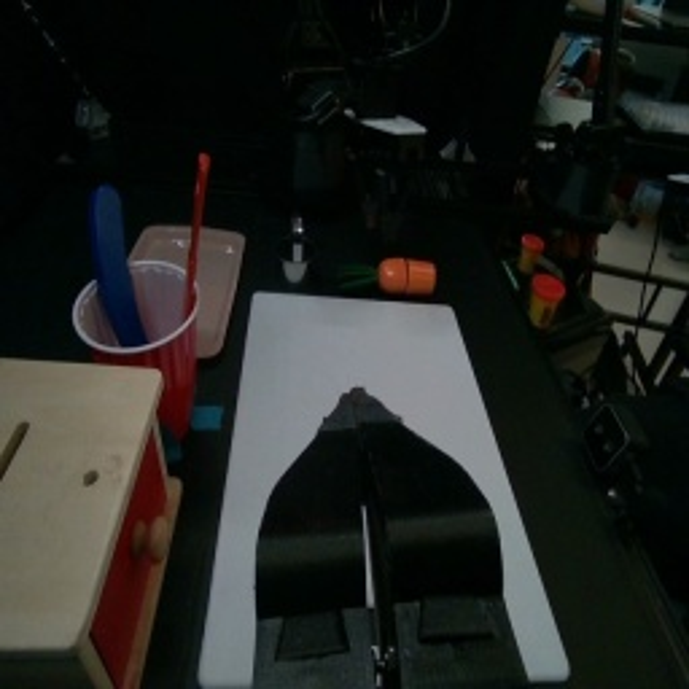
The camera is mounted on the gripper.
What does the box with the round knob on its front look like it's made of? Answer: It looks like it's made of light-coloured wood, with a red front panel.
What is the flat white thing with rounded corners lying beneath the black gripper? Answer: It is a white board, much like a cutting board.
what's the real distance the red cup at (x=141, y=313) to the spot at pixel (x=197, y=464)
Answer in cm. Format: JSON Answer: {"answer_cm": 11.8}
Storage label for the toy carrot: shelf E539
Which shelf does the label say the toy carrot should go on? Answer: The label says it should go on shelf E539.
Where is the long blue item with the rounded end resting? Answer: It is standing in the red cup with the white rim.
